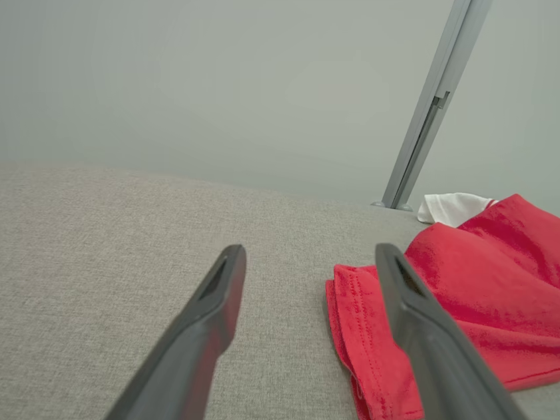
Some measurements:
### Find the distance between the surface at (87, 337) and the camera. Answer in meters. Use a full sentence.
Seen from the camera, the surface at (87, 337) lies at a depth of 0.203 metres.

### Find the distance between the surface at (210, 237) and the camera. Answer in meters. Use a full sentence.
Seen from the camera, the surface at (210, 237) lies at a depth of 0.307 metres.

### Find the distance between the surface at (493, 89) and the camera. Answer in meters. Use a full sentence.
Seen from the camera, the surface at (493, 89) lies at a depth of 0.623 metres.

